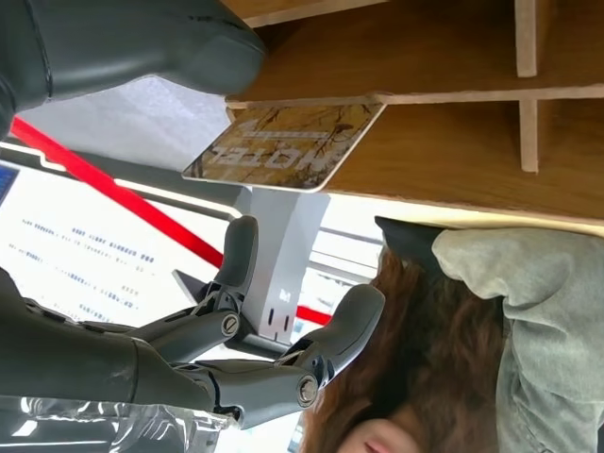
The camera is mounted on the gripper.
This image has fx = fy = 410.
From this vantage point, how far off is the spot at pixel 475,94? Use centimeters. 9.9
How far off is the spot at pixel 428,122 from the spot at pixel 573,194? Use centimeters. 4.7
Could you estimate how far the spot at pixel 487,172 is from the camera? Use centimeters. 11.6
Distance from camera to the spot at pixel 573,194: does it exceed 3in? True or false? true
